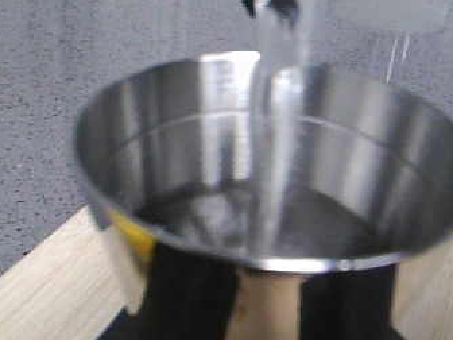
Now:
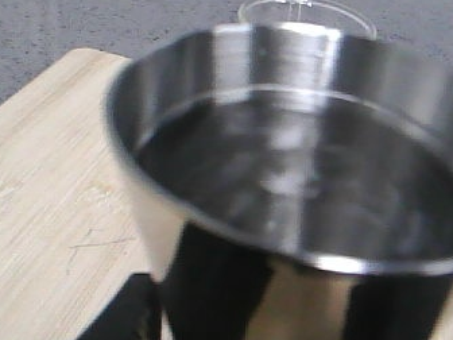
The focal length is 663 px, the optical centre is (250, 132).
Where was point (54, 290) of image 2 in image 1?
hidden
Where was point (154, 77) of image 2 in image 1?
moved
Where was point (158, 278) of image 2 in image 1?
on the gripper
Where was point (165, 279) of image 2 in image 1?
on the gripper
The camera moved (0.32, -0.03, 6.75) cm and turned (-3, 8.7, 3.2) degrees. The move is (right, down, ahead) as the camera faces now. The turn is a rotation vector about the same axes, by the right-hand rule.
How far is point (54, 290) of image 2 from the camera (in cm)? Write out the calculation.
Same point in image 1: hidden, so can't triangulate
Estimated depth ≈ 19.7 cm
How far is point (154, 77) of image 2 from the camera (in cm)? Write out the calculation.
Same point in image 1: it moved, so can't triangulate
Estimated depth ≈ 8.7 cm
